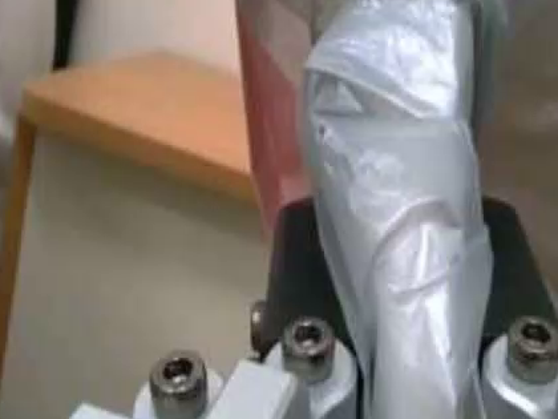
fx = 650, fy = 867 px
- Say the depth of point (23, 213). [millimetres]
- 385 millimeters
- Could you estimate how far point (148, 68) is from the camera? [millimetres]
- 554 millimeters
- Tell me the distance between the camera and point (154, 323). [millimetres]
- 389 millimeters
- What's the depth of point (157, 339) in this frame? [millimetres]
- 390 millimeters
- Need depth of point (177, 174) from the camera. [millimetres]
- 368 millimeters
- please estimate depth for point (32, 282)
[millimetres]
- 392 millimeters
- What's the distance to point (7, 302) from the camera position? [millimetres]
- 395 millimeters
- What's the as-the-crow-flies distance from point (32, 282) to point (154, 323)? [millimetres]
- 74 millimeters
